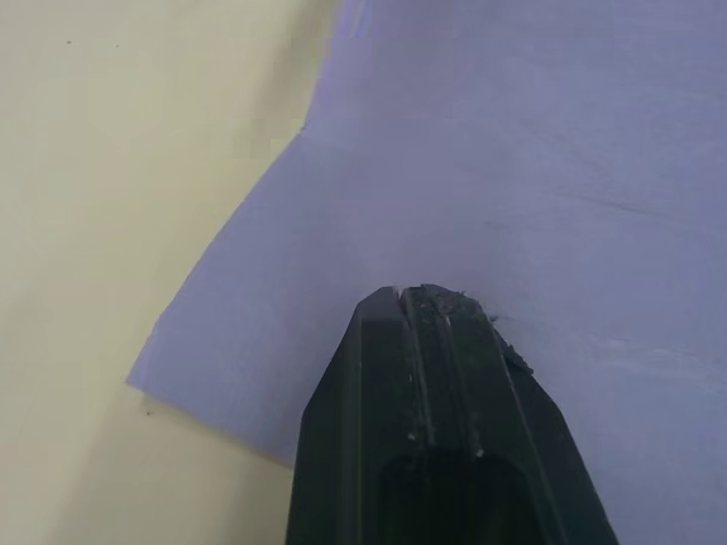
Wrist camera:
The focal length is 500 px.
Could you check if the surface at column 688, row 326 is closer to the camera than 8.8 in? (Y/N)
Y
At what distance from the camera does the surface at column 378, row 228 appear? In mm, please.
Approx. 105 mm
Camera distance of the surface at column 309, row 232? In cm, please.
Approx. 10.3 cm
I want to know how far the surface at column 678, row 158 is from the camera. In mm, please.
Approx. 107 mm
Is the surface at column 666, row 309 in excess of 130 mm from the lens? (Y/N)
N
